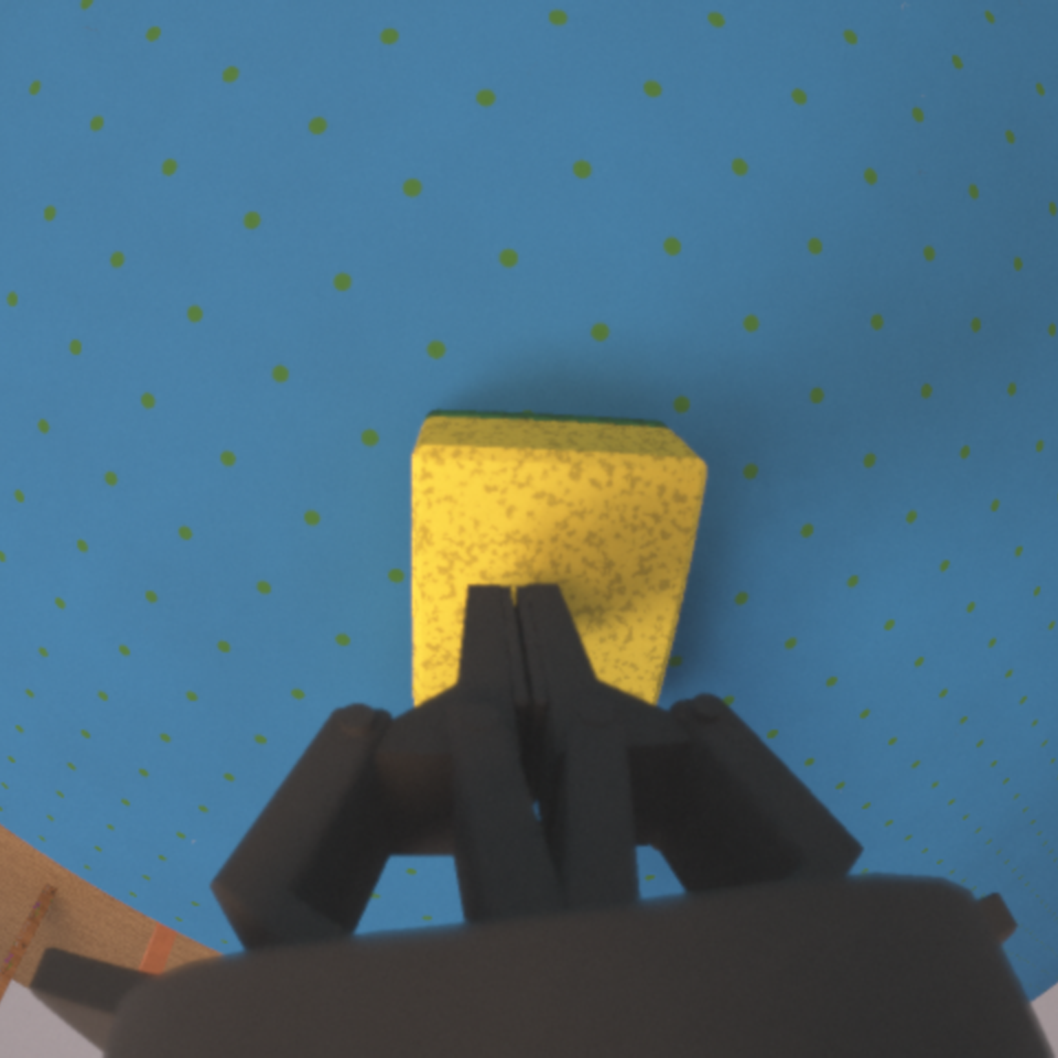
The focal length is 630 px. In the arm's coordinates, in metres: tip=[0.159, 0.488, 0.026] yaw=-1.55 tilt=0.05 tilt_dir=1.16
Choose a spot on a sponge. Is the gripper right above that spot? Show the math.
Sponge: pixel (549, 525)
Spot straight below the gripper: (508, 602)
Offset right in the picture ≈ 0.007 m
Offset up in the picture ≈ 0.017 m
Picture right, in the arm's axes = (cos(yaw), sin(yaw)) = (cos(-1.55), sin(-1.55)) = (0.021, -1.000)
Picture up, in the arm's axes = (-sin(yaw), cos(yaw)) = (1.000, 0.021)
Move = offset right * picture right + offset up * picture up = 0.007 * (0.021, -1.000) + 0.017 * (1.000, 0.021) = (0.017, -0.007) m
New position = tip + move = (0.159, 0.488) + (0.017, -0.007) = (0.176, 0.481) m
Length of the move = sqrt(0.017^2 + (-0.007)^2) = 0.018 m
Lined up (within 0.02 m)? 0.018 < 0.02, so yes
